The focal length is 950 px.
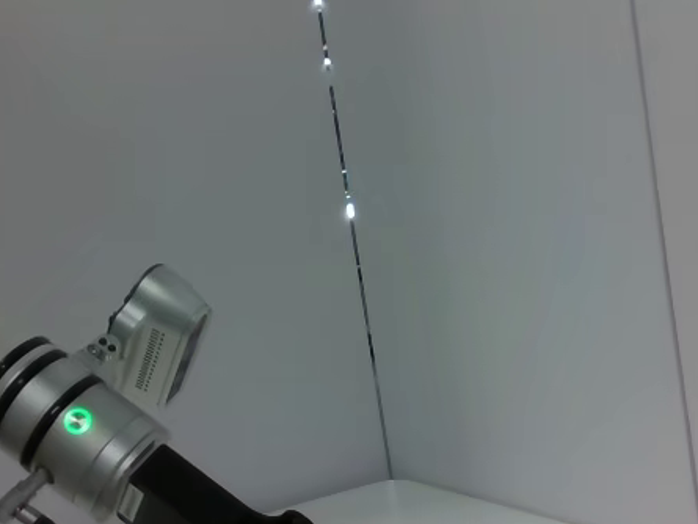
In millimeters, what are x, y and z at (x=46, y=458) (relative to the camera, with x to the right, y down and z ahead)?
(-145, 94, 449)

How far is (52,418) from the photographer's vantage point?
44.9cm

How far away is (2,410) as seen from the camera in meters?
0.454

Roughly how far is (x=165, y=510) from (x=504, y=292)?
1.420 feet

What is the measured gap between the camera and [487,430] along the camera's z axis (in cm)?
85.7

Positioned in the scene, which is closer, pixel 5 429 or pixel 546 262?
pixel 5 429

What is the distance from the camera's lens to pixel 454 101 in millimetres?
820

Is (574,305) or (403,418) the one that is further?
(403,418)

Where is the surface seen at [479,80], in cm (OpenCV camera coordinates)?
(10.6, -14.7, 78.5)

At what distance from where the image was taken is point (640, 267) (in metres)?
0.662

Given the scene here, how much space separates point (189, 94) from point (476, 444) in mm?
435

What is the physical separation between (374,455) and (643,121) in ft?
1.681

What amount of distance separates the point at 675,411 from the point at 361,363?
1.367ft

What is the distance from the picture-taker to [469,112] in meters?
0.805

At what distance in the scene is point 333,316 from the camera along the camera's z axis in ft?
3.290

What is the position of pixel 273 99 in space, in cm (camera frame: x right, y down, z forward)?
(-7.7, -16.6, 97.8)

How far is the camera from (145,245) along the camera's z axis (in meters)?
0.908

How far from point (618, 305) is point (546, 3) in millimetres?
224

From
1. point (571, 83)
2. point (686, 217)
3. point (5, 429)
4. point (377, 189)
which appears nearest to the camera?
point (5, 429)

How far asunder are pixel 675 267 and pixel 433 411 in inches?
13.93

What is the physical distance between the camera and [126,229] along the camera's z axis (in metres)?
0.900

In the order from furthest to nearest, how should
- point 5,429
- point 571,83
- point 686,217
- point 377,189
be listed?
point 377,189 → point 571,83 → point 686,217 → point 5,429

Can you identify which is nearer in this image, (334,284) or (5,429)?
(5,429)
